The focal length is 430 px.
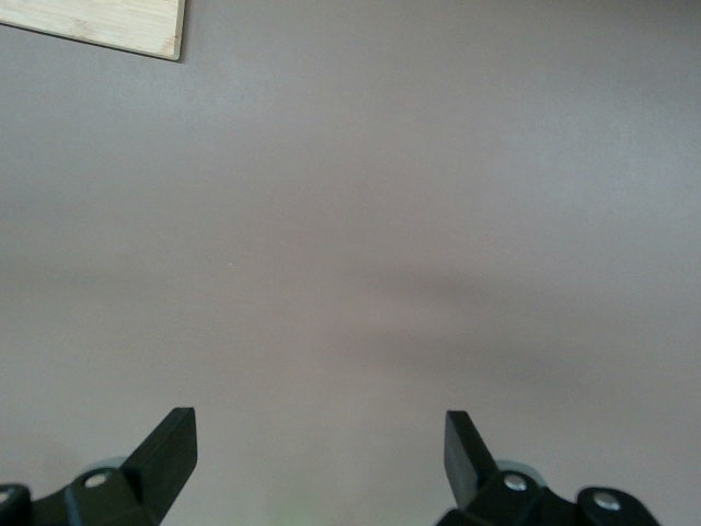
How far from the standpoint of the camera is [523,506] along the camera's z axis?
94 mm

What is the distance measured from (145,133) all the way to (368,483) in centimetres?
55.1

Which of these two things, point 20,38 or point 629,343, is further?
point 629,343

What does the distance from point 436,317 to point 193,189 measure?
34.1 cm

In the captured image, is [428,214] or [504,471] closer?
[504,471]

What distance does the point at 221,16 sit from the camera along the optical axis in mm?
459

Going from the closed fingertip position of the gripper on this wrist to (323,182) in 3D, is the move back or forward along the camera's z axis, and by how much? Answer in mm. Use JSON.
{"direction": "forward", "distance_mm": 341}

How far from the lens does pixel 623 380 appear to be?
0.58 metres

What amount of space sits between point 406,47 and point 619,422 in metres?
0.58

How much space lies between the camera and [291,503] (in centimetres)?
61.4

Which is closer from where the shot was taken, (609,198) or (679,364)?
(609,198)

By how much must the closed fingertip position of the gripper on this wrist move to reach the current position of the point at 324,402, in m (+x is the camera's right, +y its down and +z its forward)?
(-0.028, 0.128, 0.412)

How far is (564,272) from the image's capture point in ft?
1.78

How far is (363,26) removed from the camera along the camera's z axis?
18.34 inches

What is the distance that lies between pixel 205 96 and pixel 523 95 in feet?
1.20

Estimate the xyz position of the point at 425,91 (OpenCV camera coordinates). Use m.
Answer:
(0.083, -0.199, 0.484)

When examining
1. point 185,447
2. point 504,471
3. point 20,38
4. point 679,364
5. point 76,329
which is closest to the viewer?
point 504,471

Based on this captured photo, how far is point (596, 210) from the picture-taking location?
0.53 m

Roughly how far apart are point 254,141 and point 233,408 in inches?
13.79

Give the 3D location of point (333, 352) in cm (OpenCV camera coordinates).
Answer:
(-2.6, 11.5, 55.8)

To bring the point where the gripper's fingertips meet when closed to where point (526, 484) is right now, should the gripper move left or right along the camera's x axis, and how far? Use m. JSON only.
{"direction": "right", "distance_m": 0.052}

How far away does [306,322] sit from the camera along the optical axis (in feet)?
1.79

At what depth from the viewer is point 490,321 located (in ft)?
1.82

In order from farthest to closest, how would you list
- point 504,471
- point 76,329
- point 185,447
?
1. point 76,329
2. point 185,447
3. point 504,471

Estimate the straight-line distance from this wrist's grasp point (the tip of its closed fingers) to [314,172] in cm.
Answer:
37.9

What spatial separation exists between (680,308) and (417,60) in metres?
0.47

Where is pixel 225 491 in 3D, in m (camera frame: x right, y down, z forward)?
(-0.184, 0.326, 0.605)
